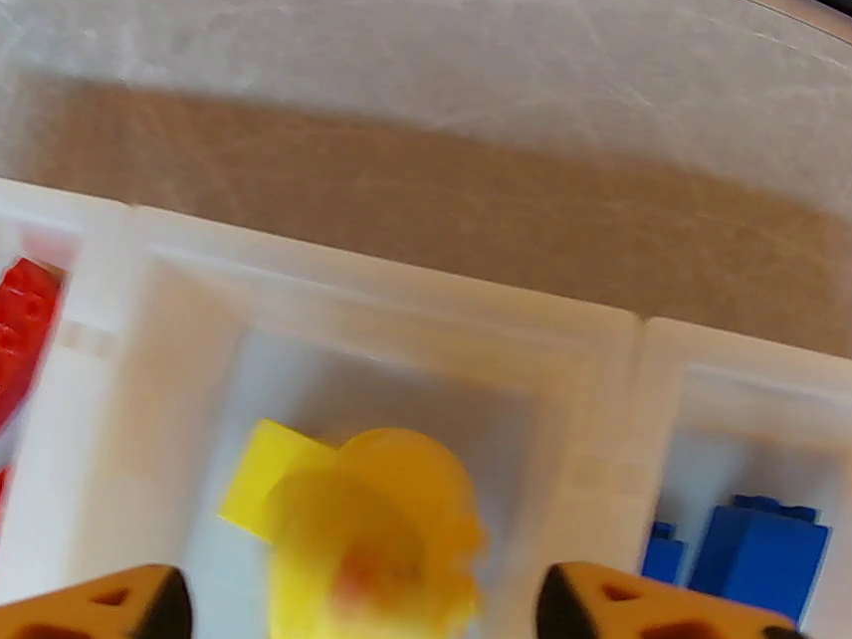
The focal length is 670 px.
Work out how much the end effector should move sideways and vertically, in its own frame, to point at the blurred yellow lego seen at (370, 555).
Right by 2 millimeters, then down by 32 millimeters
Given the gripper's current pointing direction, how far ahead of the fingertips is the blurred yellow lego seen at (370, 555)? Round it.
Approx. 1 inch
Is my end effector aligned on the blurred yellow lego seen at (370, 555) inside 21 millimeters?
No
